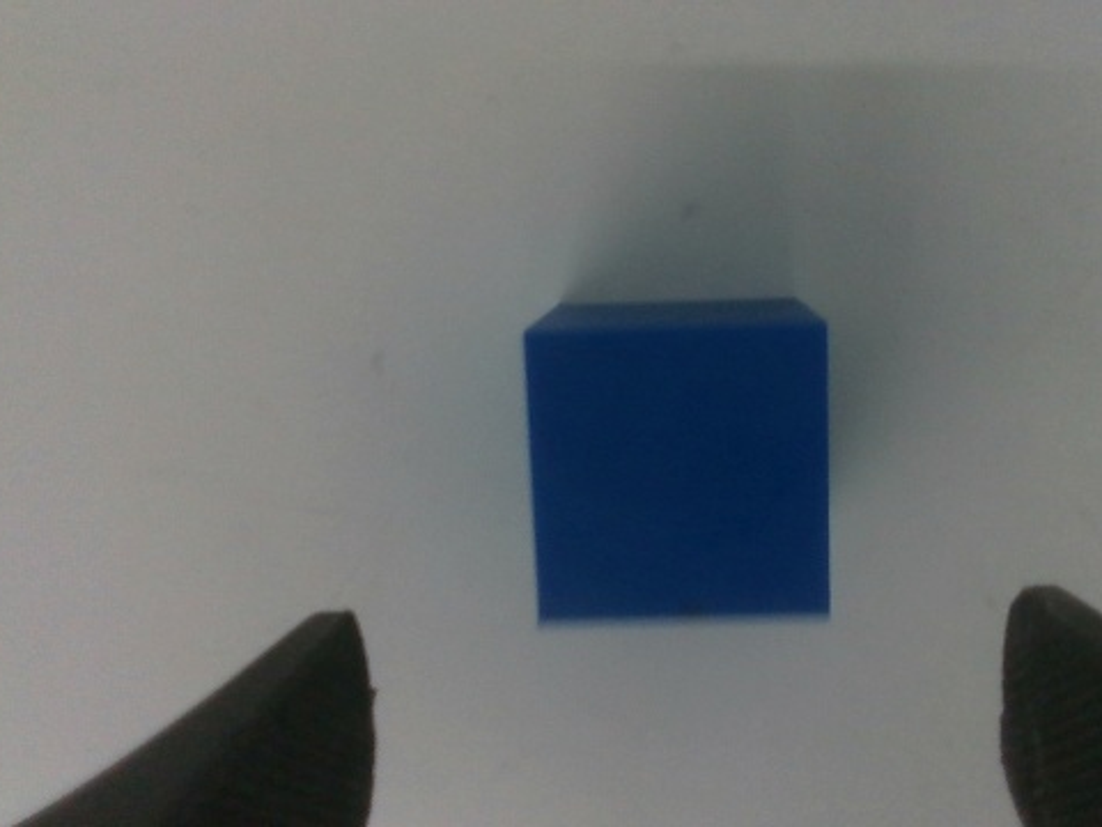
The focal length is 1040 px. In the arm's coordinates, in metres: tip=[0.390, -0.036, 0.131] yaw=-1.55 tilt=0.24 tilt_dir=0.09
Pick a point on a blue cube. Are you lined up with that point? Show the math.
Blue cube: at (680, 460)
Spot straight below the gripper: (701, 545)
Error right in the picture ≈ -0.003 m
Error up in the picture ≈ 0.014 m
Picture right, in the arm's axes = (cos(yaw), sin(yaw)) = (cos(-1.55), sin(-1.55)) = (0.021, -1.000)
Picture up, in the arm's axes = (-sin(yaw), cos(yaw)) = (1.000, 0.021)
Move = error right × picture right + error up × picture up = -0.003 × (0.021, -1.000) + 0.014 × (1.000, 0.021) = (0.014, 0.003) m
Target = tip + move = (0.390, -0.036) + (0.014, 0.003) = (0.404, -0.033) m
Distance to move = √(0.014² + 0.003²) = 0.014 m
Lined up (within 0.02 m)? 0.014 < 0.02, so yes
